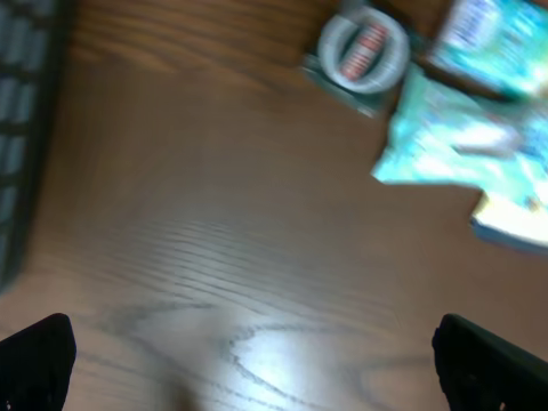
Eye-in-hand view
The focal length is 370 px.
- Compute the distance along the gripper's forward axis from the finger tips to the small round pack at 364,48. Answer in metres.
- About 0.208 metres.
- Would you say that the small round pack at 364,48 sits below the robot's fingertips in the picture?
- No.
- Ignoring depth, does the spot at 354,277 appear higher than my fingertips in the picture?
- Yes.
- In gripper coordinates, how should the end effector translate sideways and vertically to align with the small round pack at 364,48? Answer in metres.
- 0.080 metres right, 0.058 metres up.
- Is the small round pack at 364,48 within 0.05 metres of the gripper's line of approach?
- No.
